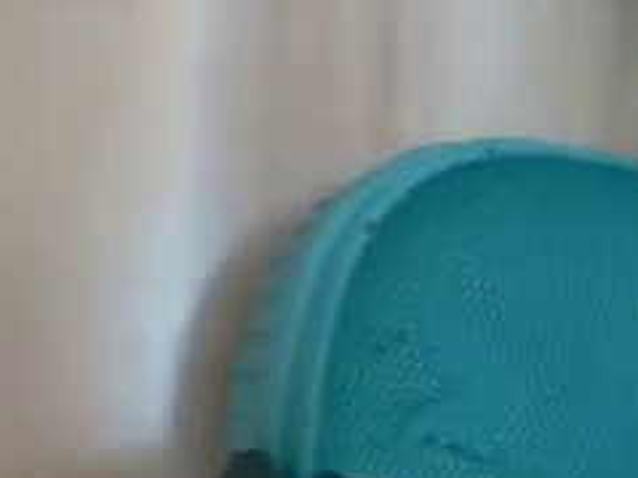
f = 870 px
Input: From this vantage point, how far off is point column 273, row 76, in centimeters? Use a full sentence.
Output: From where the picture was taken, point column 273, row 76 is about 14.0 centimeters away.
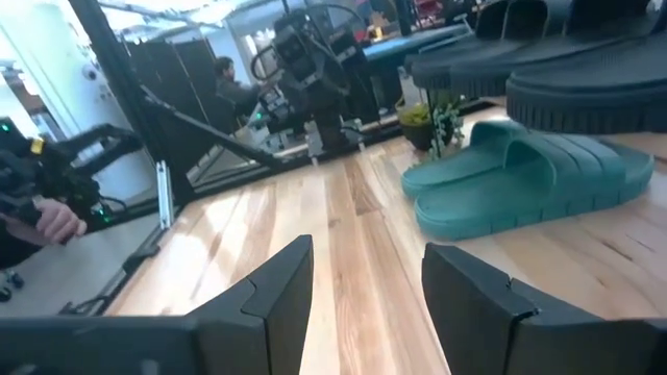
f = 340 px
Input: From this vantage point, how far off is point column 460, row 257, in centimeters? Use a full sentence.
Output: From where the picture was taken, point column 460, row 257 is about 8.7 centimeters away.
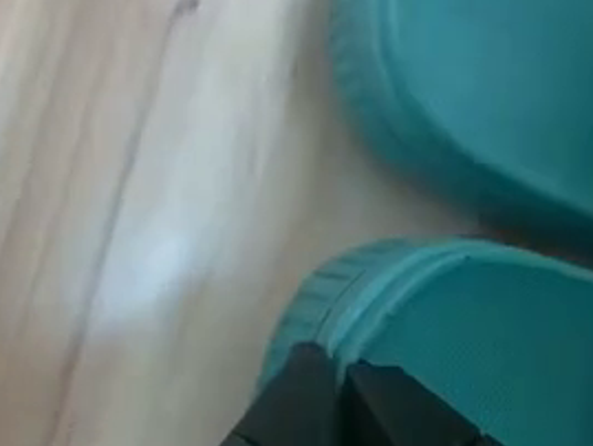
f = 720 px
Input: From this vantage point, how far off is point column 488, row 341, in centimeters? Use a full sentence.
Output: From where the picture was taken, point column 488, row 341 is about 15.3 centimeters away.
